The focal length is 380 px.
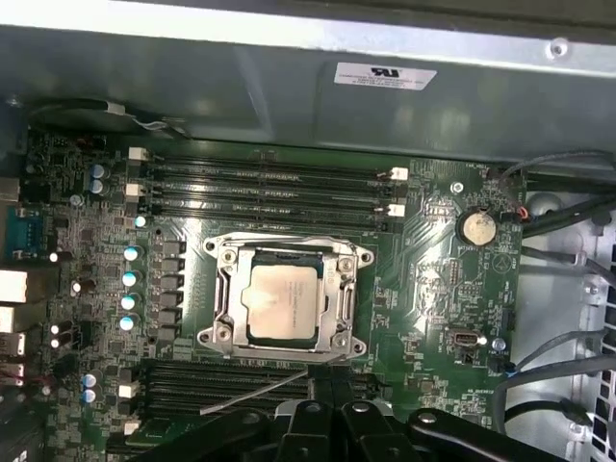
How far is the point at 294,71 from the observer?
4.81 inches

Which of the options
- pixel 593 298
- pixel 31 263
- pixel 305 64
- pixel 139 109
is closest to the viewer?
pixel 305 64

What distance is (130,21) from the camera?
0.266ft

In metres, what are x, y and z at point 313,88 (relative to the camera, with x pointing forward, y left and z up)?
(0.136, -0.002, 0.053)

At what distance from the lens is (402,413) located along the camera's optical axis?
0.240 metres

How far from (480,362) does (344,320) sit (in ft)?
0.304

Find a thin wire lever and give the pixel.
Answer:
(255,392)

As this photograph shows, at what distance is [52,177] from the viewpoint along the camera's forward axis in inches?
9.06

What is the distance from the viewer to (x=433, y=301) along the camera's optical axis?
23.7cm

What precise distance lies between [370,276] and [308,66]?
0.481 feet

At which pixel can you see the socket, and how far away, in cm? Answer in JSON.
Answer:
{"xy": [285, 297], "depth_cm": 22.6}

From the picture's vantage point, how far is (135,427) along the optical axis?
0.217 m

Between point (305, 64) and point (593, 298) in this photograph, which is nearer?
point (305, 64)

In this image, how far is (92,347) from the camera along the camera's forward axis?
234 millimetres

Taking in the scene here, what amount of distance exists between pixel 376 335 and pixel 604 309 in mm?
153

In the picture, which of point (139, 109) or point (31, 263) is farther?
point (31, 263)

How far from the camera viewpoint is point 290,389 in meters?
0.233

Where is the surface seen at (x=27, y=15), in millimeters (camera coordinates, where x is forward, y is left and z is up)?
(81, 60, 47)

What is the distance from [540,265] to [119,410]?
0.279 meters
